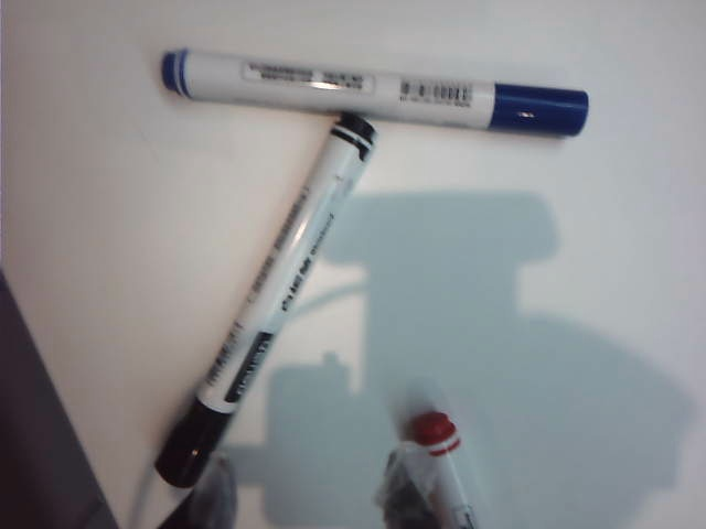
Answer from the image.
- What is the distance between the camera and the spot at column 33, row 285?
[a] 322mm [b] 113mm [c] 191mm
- c
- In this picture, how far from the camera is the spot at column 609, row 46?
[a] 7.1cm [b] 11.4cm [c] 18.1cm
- c
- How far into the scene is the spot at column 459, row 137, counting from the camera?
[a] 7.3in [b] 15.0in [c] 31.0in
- a
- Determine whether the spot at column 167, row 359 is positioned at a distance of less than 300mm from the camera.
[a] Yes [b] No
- a
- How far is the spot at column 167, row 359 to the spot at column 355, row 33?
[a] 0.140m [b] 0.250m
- a
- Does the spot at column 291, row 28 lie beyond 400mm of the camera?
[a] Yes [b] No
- b
